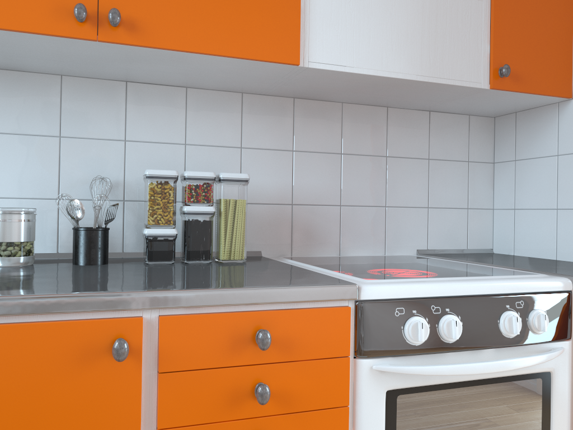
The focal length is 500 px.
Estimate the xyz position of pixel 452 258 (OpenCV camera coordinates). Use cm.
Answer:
(63, 17, 172)

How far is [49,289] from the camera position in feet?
3.00

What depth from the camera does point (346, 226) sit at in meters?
1.79

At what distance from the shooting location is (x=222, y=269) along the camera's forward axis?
128 cm

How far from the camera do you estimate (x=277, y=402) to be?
3.26 feet

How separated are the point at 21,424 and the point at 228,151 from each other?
3.34 ft

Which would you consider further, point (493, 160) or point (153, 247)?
point (493, 160)

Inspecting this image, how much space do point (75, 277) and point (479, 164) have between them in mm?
1587

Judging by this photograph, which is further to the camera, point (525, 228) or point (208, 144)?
point (525, 228)

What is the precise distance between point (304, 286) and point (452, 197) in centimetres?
115

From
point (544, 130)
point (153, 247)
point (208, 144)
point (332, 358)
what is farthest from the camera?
point (544, 130)

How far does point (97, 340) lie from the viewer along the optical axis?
2.89 ft

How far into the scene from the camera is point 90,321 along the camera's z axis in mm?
879

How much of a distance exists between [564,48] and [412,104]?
512 millimetres

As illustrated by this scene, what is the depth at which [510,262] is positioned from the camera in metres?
1.61

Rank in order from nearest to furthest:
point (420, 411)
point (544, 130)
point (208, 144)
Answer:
point (420, 411)
point (208, 144)
point (544, 130)

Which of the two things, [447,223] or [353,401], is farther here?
[447,223]

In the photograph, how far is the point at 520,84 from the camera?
1.59 m

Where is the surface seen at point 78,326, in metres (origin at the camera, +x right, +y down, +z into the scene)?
(-0.34, 0.21, 0.87)

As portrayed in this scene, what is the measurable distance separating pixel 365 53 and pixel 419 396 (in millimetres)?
924

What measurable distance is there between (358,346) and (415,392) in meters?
0.18

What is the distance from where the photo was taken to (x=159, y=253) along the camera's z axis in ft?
4.50

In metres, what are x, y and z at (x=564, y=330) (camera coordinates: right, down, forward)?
(0.73, 0.30, 1.23)
